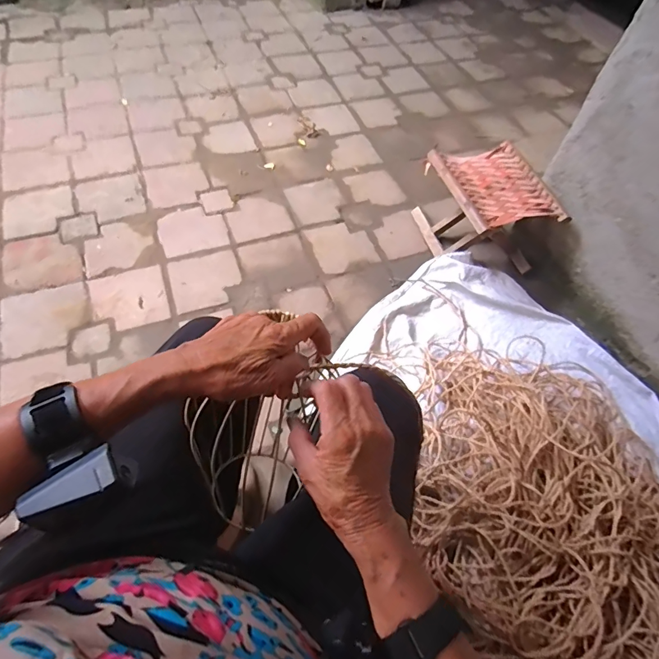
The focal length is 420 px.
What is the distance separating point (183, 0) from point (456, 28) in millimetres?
1447

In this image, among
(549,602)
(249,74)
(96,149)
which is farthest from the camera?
(249,74)

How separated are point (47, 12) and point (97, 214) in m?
1.51

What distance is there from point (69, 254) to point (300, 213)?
2.227 ft

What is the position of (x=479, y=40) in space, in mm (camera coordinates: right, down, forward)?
(786, -1518, 2223)

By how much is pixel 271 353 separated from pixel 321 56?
2.08 meters

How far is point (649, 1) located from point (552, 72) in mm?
1539

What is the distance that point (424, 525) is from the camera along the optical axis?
0.82 meters

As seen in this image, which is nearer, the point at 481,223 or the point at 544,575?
the point at 544,575

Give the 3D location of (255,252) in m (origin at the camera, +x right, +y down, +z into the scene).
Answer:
(-0.219, -0.227, 1.253)

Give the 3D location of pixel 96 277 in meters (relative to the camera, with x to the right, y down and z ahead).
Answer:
(-0.638, -0.144, 1.158)

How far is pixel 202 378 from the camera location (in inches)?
12.34

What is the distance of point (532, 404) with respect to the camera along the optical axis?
0.91 metres

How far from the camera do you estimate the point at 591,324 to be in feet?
3.92

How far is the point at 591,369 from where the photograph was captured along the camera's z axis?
44.27 inches

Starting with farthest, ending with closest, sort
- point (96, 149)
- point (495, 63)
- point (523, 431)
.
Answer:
point (495, 63) > point (96, 149) > point (523, 431)

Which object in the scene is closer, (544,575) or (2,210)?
(544,575)

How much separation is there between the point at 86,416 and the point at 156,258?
1003 millimetres

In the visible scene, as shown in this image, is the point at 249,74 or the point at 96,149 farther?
the point at 249,74

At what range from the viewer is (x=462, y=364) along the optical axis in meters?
1.04

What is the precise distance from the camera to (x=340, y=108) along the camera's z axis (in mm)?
1718

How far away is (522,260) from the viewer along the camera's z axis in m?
1.30

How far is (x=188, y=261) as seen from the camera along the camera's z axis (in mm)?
1215
